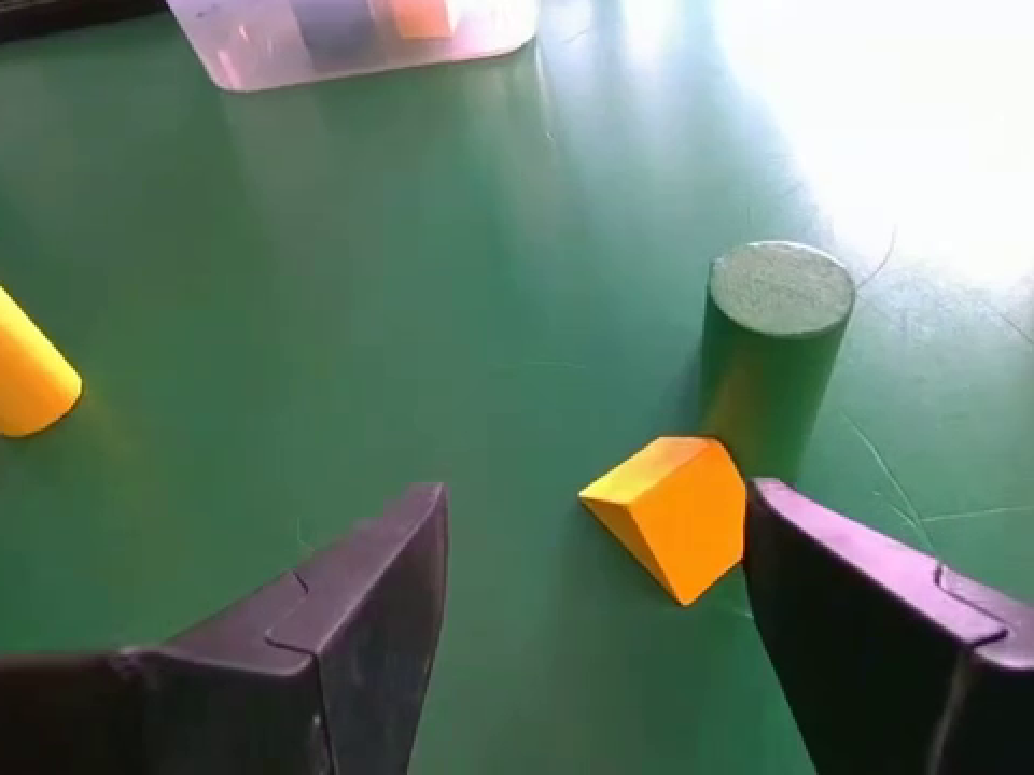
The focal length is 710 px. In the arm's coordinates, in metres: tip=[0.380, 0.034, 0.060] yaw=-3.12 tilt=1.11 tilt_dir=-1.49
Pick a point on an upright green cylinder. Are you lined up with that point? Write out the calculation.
Upright green cylinder: pixel (774, 323)
Going straight down, the gripper lands at: (616, 678)
Offset right in the picture ~ 0.038 m
Offset up in the picture ~ 0.047 m
Picture right, in the arm's axes = (cos(yaw), sin(yaw)) = (cos(-3.12), sin(-3.12)) = (-1.000, -0.022)
Picture up, in the arm's axes = (-sin(yaw), cos(yaw)) = (0.022, -1.000)
Move = offset right * picture right + offset up * picture up = 0.038 * (-1.000, -0.022) + 0.047 * (0.022, -1.000) = (-0.037, -0.048) m
Goal = tip + move = (0.380, 0.034) + (-0.037, -0.048) = (0.343, -0.014) m
Length of the move = sqrt((-0.037)**2 + (-0.048)**2) = 0.061 m
Lined up (within 0.02 m)? 0.061 >= 0.02, so no
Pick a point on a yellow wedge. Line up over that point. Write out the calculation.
Yellow wedge: pixel (677, 513)
Going straight down, the gripper lands at: (616, 678)
Offset right in the picture ~ 0.018 m
Offset up in the picture ~ 0.032 m
Picture right, in the arm's axes = (cos(yaw), sin(yaw)) = (cos(-3.12), sin(-3.12)) = (-1.000, -0.022)
Picture up, in the arm's axes = (-sin(yaw), cos(yaw)) = (0.022, -1.000)
Move = offset right * picture right + offset up * picture up = 0.018 * (-1.000, -0.022) + 0.032 * (0.022, -1.000) = (-0.017, -0.032) m
Goal = tip + move = (0.380, 0.034) + (-0.017, -0.032) = (0.363, 0.002) m
Length of the move = sqrt((-0.017)**2 + (-0.032)**2) = 0.036 m
Lined up to begin with (within 0.02 m)? 0.036 >= 0.02, so no
